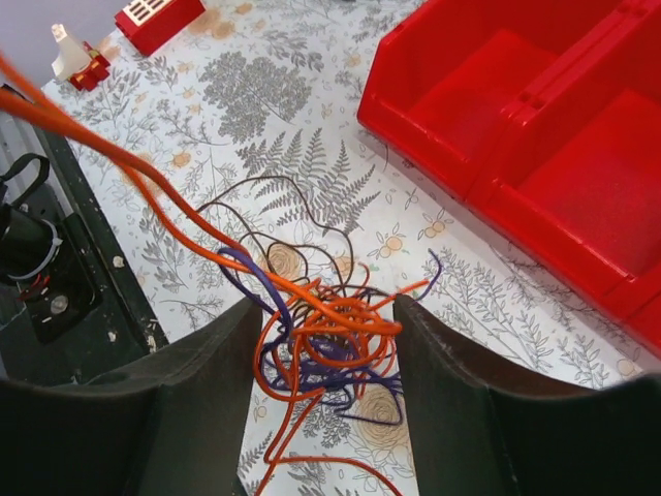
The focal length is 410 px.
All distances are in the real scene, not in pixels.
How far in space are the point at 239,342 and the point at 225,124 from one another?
359 mm

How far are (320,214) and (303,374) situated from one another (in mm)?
134

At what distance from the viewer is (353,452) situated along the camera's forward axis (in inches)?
10.68

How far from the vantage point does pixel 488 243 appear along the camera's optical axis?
11.84 inches

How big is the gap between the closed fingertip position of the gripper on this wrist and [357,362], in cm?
15.1

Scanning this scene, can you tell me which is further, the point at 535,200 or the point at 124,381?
the point at 535,200

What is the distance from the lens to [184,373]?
0.257 feet

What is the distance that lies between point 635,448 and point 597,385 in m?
0.259

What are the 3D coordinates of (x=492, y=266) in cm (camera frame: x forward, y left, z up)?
(29.3, -11.7, -1.0)

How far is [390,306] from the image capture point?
302mm

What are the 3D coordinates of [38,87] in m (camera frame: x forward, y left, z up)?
(0.587, 0.428, 0.242)

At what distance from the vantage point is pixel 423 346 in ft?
0.342

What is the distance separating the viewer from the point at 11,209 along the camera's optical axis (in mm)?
372

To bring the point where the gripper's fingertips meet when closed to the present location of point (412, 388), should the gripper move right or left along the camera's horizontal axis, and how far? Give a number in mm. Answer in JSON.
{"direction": "right", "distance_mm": 26}

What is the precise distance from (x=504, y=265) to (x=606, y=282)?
0.069 m

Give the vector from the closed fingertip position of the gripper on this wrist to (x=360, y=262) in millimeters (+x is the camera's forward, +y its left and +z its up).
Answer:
(173, -25, 11)

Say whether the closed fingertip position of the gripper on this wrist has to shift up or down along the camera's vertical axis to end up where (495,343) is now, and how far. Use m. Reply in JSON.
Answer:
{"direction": "down", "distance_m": 0.042}

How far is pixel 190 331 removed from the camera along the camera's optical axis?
0.342 meters

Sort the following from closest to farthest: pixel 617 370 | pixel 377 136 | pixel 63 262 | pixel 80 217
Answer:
1. pixel 617 370
2. pixel 377 136
3. pixel 63 262
4. pixel 80 217

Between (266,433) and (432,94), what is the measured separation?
0.314 meters

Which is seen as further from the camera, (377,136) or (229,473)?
(377,136)

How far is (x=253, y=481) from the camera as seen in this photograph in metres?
0.282

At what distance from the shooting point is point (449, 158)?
0.288m

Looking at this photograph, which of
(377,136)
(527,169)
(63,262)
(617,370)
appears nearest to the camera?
(617,370)

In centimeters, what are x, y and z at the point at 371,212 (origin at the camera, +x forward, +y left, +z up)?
(33.7, -3.4, 3.3)

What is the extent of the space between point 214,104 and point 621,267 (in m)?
0.401

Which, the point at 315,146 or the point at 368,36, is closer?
the point at 315,146
